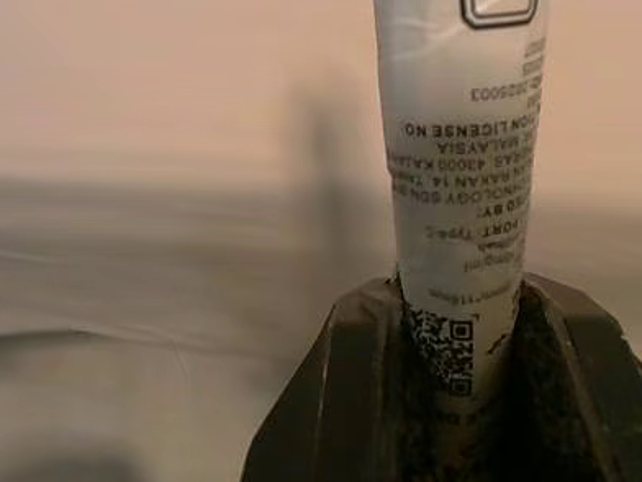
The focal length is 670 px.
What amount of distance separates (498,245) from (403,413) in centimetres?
1.9

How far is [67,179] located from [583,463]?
28.3 cm

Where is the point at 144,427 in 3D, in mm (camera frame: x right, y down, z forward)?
(-204, 217, 797)

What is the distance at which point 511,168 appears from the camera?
0.064 meters

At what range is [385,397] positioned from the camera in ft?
0.213

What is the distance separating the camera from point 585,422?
2.38 inches

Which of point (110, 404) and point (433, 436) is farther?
point (110, 404)

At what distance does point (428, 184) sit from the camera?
66mm

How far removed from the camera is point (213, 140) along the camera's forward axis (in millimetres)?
287

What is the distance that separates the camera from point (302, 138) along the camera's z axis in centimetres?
28.0

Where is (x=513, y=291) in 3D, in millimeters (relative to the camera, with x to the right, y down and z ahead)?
(21, 5, 71)

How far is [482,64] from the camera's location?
0.060 metres

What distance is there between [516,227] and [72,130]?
0.266 meters

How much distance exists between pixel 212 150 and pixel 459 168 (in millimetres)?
232

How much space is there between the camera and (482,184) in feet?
0.210

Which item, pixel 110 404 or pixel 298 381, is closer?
pixel 298 381

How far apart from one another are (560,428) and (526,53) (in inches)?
1.43

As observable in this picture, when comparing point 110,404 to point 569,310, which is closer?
point 569,310

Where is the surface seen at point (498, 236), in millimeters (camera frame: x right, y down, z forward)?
(18, 0, 67)

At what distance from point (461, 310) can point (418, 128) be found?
2.0 centimetres

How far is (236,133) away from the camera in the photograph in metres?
0.285
